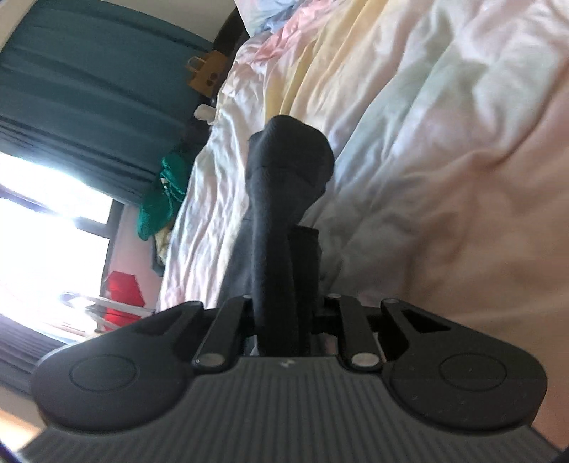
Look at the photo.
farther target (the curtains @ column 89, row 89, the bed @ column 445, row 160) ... the curtains
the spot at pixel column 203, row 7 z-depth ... 121.5 centimeters
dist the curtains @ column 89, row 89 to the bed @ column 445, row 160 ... 196.5 centimeters
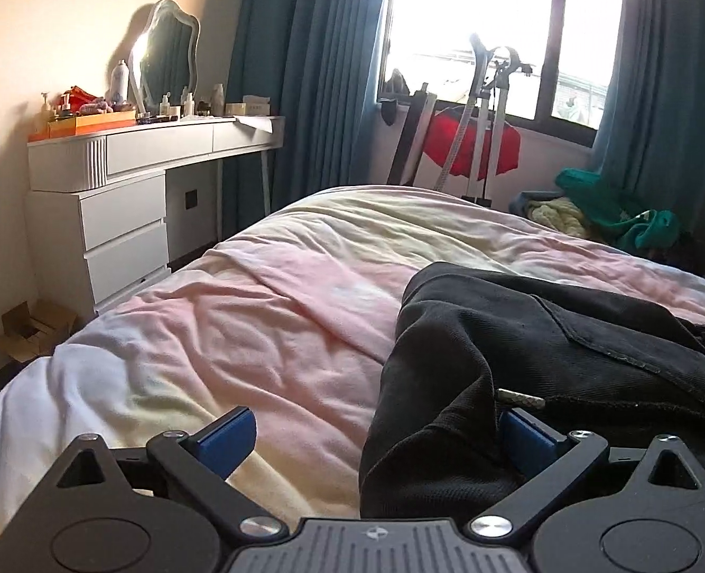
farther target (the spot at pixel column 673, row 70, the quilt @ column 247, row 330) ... the spot at pixel column 673, row 70
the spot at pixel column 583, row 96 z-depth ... 163.5 centimeters
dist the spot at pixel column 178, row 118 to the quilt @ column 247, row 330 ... 151.5 centimeters
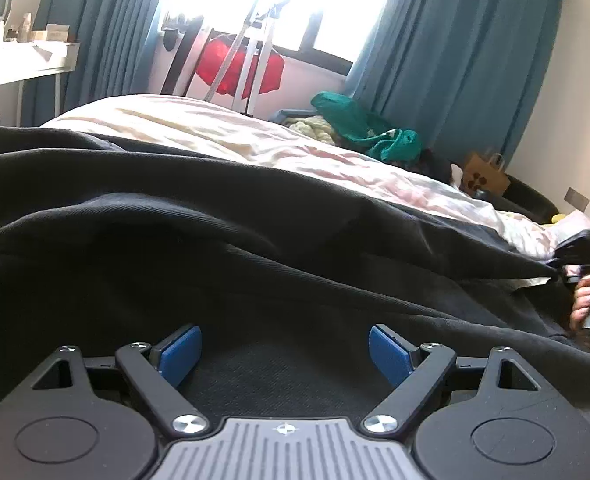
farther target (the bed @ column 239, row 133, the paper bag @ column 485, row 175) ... the paper bag
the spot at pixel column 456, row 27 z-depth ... 149.6 centimeters
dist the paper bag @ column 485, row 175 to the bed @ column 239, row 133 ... 163.4 centimeters
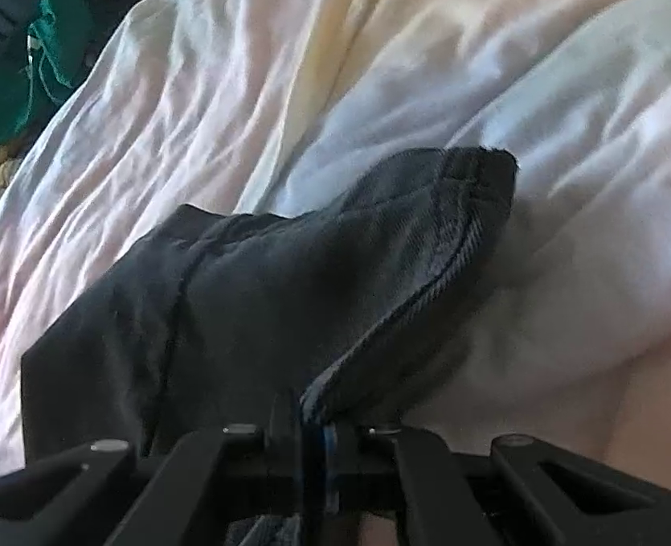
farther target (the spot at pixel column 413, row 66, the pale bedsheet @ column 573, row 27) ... the spot at pixel column 413, row 66
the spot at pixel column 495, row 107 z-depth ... 22.7 centimeters
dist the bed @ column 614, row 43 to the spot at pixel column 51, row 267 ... 36.9 centimeters
